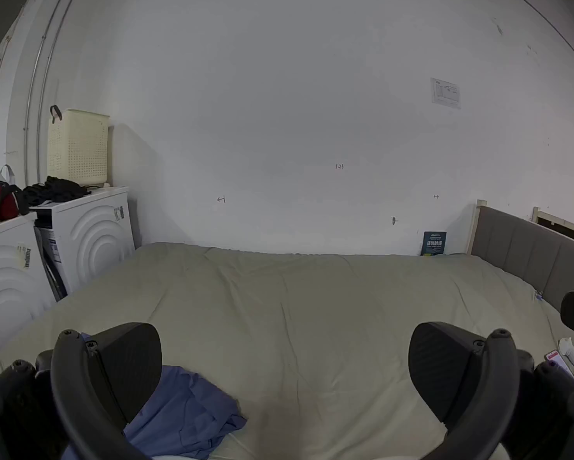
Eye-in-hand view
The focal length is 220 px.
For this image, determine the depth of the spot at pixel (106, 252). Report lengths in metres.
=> I'd estimate 0.940 metres.
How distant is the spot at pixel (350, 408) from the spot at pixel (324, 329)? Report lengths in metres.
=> Close to 0.264 metres.
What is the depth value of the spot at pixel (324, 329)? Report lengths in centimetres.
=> Roughly 60.6 centimetres from the viewpoint.
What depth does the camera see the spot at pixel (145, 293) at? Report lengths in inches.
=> Around 27.7 inches.
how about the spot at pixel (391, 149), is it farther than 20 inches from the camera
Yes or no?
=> Yes
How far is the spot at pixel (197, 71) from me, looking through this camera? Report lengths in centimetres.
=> About 99.5 centimetres from the camera.
